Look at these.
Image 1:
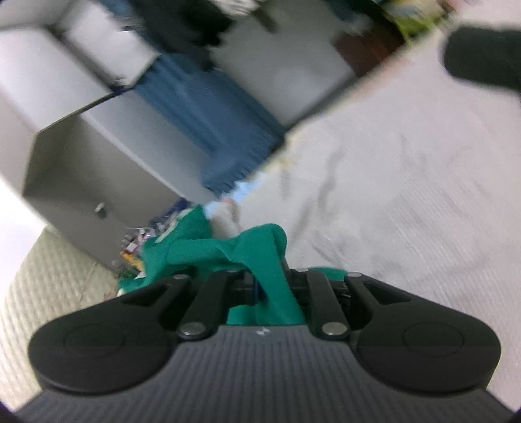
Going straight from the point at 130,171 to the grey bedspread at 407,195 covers 136 cm.
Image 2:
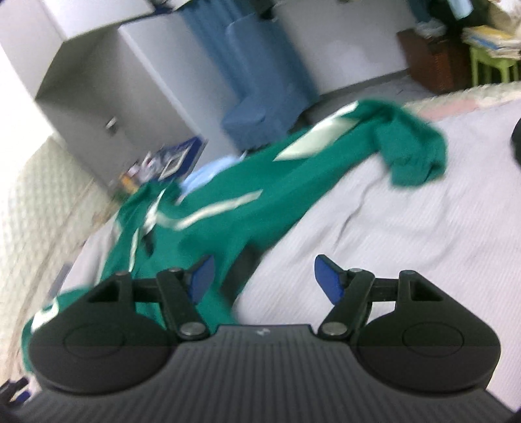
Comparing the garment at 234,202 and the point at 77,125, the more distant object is the point at 77,125.
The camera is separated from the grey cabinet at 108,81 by 109 cm.
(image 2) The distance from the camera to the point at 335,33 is 154 cm.
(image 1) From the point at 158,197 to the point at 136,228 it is 29 cm.
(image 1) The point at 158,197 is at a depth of 132 cm.
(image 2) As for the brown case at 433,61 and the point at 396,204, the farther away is the brown case at 433,61.
